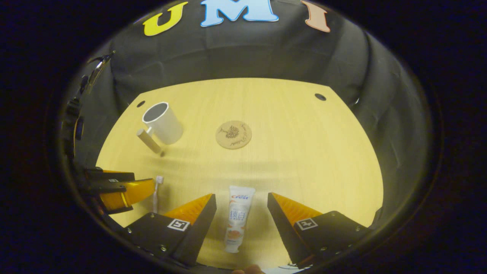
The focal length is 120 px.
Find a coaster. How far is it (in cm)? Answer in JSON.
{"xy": [234, 132], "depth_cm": 32.4}
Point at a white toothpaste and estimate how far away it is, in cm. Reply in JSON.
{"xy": [241, 193], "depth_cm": 21.0}
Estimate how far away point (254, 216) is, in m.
0.20
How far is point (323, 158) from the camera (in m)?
0.27
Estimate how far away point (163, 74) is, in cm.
50.6
